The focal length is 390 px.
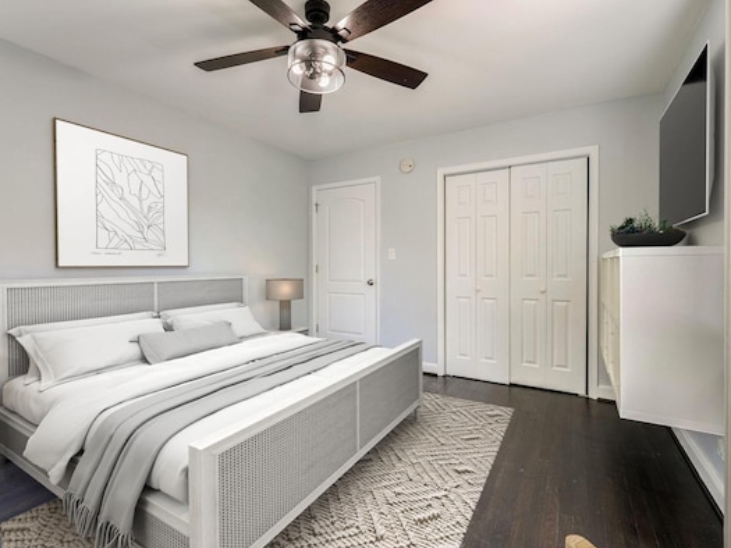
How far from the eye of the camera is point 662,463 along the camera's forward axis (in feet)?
7.70

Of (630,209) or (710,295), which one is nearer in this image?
(710,295)

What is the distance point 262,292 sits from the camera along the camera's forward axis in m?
4.24

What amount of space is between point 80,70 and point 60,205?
97 cm

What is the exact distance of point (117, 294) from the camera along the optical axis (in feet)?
9.31

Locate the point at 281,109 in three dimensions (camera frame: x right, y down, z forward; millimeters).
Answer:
(-728, -1424, 3330)

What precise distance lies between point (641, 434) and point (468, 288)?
180cm

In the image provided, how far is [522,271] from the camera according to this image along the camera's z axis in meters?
3.74

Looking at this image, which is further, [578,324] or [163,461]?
[578,324]

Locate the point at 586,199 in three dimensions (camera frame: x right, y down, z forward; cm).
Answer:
(191, -65, 345)

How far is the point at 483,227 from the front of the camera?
3.92 meters

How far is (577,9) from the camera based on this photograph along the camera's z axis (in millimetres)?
2104

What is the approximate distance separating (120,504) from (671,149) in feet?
11.3

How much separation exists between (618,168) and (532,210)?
72 centimetres

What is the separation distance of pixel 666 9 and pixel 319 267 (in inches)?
148

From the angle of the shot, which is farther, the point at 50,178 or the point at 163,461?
the point at 50,178

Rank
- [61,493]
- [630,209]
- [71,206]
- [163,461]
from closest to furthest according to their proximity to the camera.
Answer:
[163,461]
[61,493]
[71,206]
[630,209]

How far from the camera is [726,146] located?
1538 mm

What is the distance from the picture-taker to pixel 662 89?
3.09 m

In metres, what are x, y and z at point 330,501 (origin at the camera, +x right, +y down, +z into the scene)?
(-0.18, 1.14, 1.95)

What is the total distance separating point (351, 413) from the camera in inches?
81.6

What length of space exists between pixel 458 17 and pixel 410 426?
2.61 metres

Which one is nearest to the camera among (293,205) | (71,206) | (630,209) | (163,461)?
(163,461)
